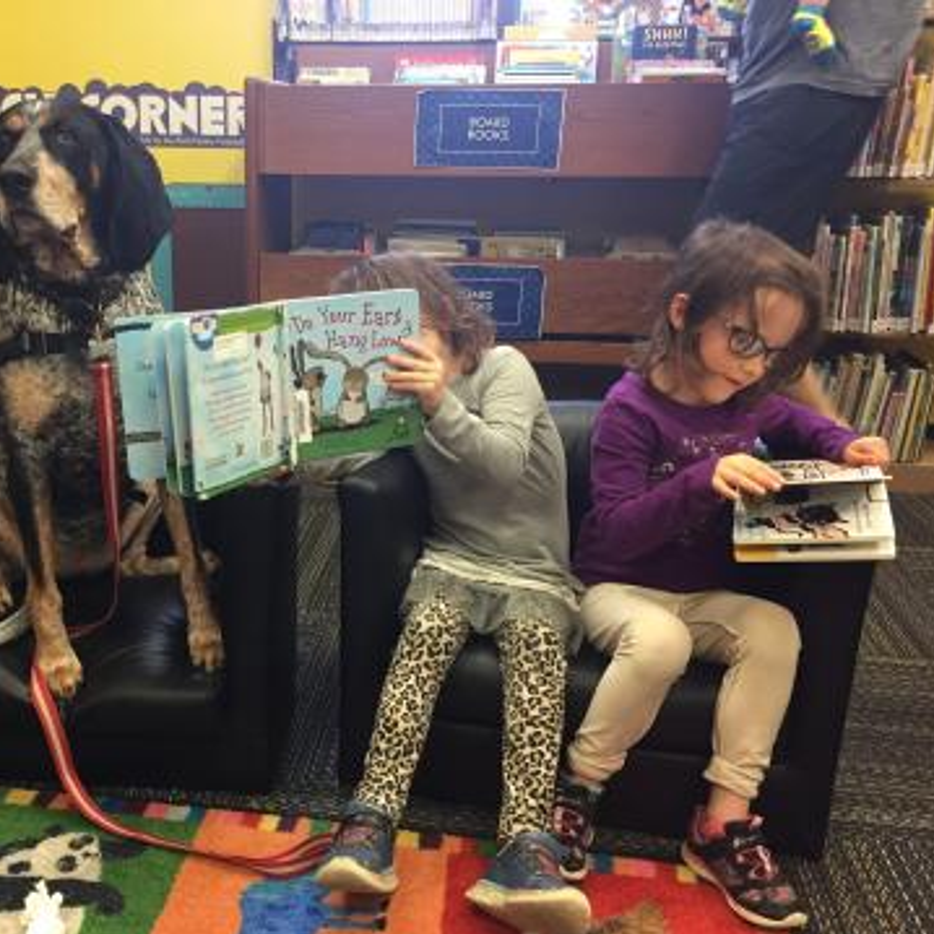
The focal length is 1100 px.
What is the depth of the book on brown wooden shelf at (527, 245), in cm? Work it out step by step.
Endpoints: (478, 247), (564, 247)
True size ≈ 28.6 cm
Apparent size = 564 - 478 = 86 px
Depth = focal length * true size / apparent size = 1100 * 28.6 / 86 = 365.8 cm
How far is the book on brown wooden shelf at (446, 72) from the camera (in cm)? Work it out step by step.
Endpoints: (393, 71), (488, 73)
True size ≈ 30.7 cm
Apparent size = sqrt((488 - 393)^2 + (73 - 71)^2) = 95 px
Depth = focal length * true size / apparent size = 1100 * 30.7 / 95 = 355.5 cm
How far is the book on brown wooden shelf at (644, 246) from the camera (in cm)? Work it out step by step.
Endpoints: (609, 246), (674, 249)
True size ≈ 22.0 cm
Apparent size = sqrt((674 - 609)^2 + (249 - 246)^2) = 65 px
Depth = focal length * true size / apparent size = 1100 * 22.0 / 65 = 372.3 cm
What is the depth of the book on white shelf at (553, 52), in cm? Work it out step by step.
Endpoints: (494, 55), (598, 55)
True size ≈ 33.4 cm
Apparent size = 598 - 494 = 104 px
Depth = focal length * true size / apparent size = 1100 * 33.4 / 104 = 353.3 cm
